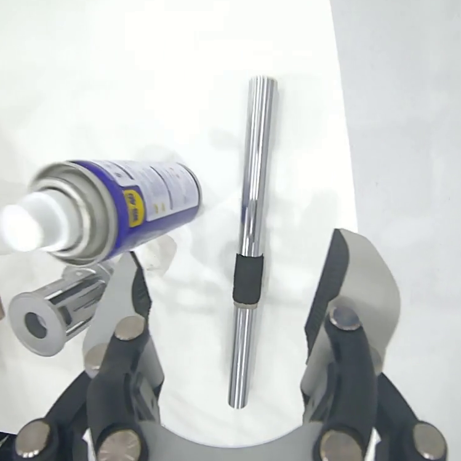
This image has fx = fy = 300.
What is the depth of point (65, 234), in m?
0.109
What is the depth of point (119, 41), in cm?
18.7
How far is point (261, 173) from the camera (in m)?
0.176
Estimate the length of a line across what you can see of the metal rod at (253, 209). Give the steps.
True size ≈ 22.5 cm
Edge pixels: (238, 409), (264, 76)
Apparent size = √((264 − 238)² + (409 − 76)²) = 334 px
